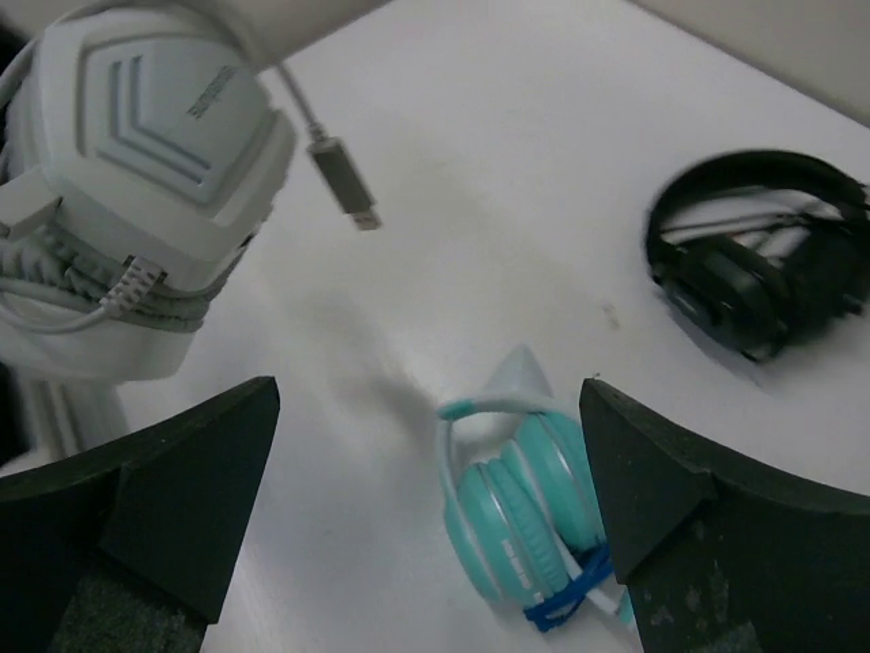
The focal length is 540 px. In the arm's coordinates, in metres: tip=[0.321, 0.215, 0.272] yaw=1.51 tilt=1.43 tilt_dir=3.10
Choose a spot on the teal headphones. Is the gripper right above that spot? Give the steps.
Teal headphones: pixel (521, 509)
Spot straight below the gripper: (486, 522)
Error right in the image ≈ 0.021 m
Error up in the image ≈ 0.006 m
Image right, in the arm's axes = (cos(yaw), sin(yaw)) = (cos(1.51), sin(1.51)) = (0.061, 0.998)
Image up, in the arm's axes = (-sin(yaw), cos(yaw)) = (-0.998, 0.061)
Move = error right · image right + error up · image up = 0.021 · (0.061, 0.998) + 0.006 · (-0.998, 0.061) = (-0.005, 0.021) m
New position = tip + move = (0.321, 0.215) + (-0.005, 0.021) = (0.316, 0.236) m
Length of the move = √((-0.005)² + 0.021²) = 0.022 m
Lined up (within 0.02 m)? 0.022 ≥ 0.02, so no
